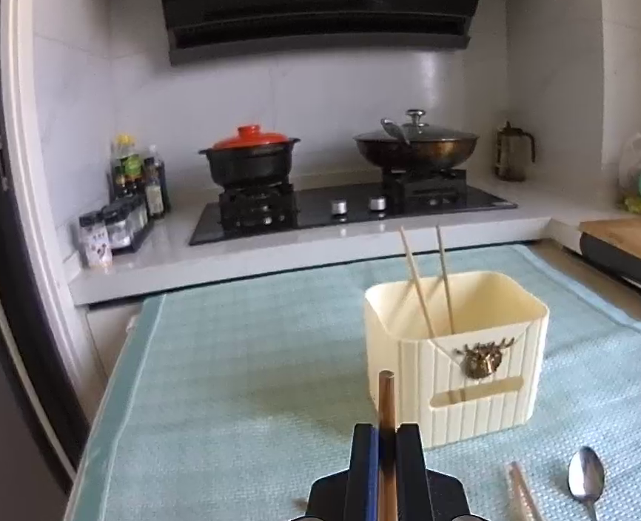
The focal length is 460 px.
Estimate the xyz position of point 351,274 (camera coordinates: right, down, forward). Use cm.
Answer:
(5.7, 2.6, 83.9)

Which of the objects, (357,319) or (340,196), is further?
(340,196)

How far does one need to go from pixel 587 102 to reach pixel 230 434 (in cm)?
115.7

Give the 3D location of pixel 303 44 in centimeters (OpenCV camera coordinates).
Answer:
(-6.5, -62.2, 121.2)

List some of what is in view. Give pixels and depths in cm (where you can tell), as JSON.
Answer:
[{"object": "stove", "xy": [349, 200]}, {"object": "cream ribbed utensil holder", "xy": [460, 365], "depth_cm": 37.9}]

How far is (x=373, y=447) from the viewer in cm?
10.3

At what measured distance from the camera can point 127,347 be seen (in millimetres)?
670

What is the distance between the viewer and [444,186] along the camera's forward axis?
1.12 meters

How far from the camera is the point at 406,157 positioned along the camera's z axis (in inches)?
41.63

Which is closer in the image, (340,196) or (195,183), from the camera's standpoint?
(340,196)

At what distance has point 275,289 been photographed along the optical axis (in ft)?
2.68

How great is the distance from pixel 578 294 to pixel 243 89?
3.536ft

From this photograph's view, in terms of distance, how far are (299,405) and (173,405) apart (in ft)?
0.52

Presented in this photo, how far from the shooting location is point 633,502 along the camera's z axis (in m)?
0.29

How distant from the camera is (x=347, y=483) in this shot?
0.290 feet

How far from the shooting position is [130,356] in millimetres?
642

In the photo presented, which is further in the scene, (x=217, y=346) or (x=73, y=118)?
(x=73, y=118)

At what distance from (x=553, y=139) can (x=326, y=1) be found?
2.503 ft
